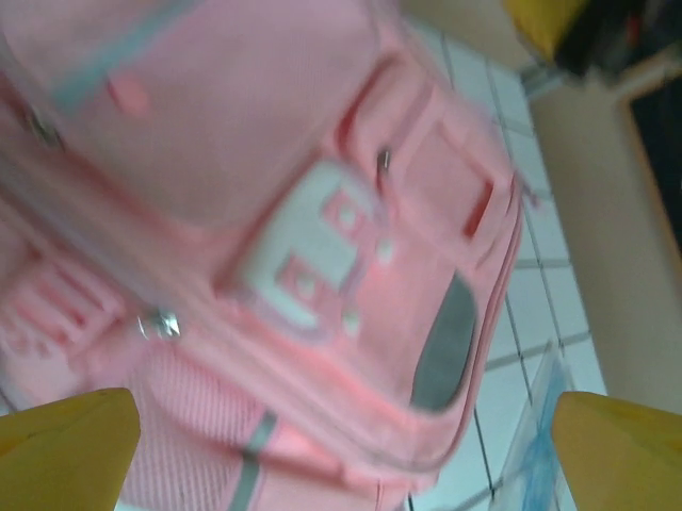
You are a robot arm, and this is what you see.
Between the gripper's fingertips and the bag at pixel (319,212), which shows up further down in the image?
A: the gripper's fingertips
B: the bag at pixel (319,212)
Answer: A: the gripper's fingertips
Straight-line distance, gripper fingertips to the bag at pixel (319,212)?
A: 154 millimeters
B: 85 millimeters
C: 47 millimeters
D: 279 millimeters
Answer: A: 154 millimeters
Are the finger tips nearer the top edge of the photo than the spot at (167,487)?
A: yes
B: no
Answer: A: yes
